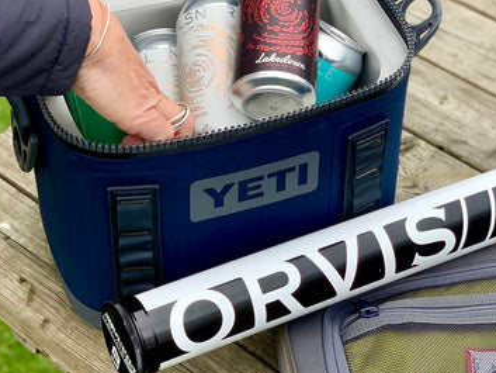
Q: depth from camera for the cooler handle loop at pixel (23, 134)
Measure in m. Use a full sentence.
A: The cooler handle loop at pixel (23, 134) is at a depth of 1.196 m.
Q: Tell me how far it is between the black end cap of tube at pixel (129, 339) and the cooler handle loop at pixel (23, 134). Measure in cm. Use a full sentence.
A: The black end cap of tube at pixel (129, 339) and the cooler handle loop at pixel (23, 134) are 20.4 cm apart.
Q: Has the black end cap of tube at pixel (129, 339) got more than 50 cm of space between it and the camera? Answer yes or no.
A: Yes
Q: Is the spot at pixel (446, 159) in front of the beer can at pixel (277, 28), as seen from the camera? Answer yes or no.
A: No
